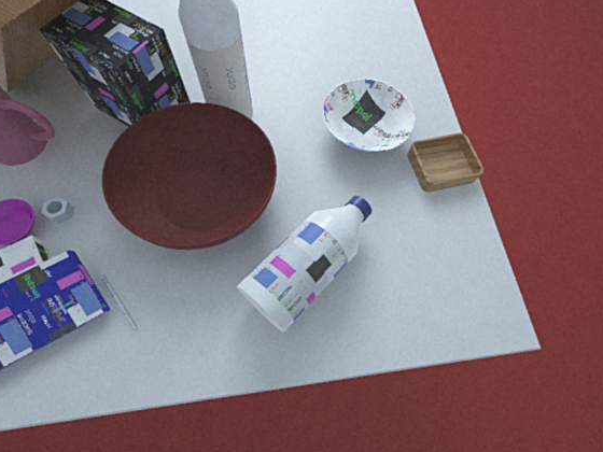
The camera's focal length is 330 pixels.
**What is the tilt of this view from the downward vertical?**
Approx. 26°.

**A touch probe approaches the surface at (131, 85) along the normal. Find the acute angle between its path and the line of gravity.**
Approx. 89°.

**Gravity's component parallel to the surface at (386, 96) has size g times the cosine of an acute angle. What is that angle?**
Approx. 42°.

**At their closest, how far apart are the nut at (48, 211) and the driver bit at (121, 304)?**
Approx. 91 mm.

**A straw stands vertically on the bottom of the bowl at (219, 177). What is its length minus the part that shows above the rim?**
Approx. 49 mm.

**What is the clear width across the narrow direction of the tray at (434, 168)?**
Approx. 64 mm.

